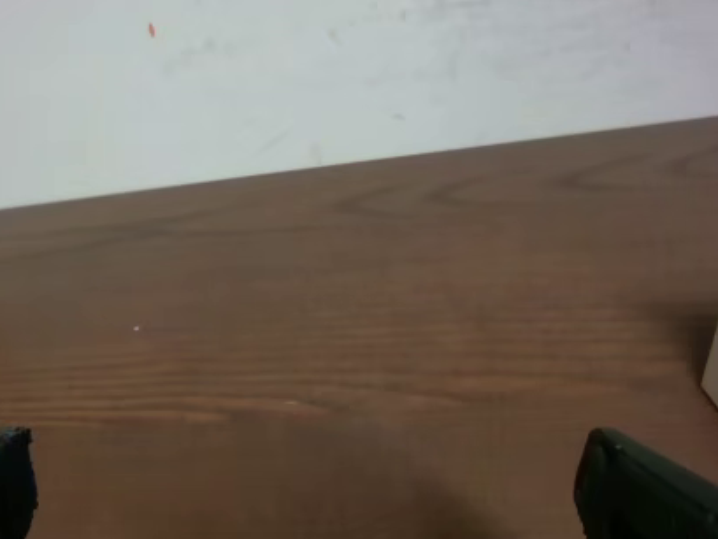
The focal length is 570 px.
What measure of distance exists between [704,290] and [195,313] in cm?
34.0

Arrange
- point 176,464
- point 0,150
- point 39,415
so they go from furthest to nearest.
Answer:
1. point 0,150
2. point 39,415
3. point 176,464

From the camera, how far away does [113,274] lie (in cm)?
47.7

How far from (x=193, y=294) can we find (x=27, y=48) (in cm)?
32.9

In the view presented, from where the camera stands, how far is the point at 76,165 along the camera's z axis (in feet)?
1.974

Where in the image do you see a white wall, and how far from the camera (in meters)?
(309, 48), 0.544 meters

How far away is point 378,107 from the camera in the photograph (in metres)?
0.578

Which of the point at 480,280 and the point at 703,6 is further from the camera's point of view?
the point at 703,6

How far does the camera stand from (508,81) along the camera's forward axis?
56.8cm

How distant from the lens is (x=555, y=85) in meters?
0.571

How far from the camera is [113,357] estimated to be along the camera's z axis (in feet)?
1.256

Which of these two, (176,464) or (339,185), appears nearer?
(176,464)

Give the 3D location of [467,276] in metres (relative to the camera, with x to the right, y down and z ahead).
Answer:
(0.076, 0.005, 0.419)

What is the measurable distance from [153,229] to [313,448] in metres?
0.322

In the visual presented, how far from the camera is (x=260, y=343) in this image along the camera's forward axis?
380 mm

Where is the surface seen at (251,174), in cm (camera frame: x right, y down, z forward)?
(-11.8, -10.4, 61.4)

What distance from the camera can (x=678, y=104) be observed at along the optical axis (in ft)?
1.924

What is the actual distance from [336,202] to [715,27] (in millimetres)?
380
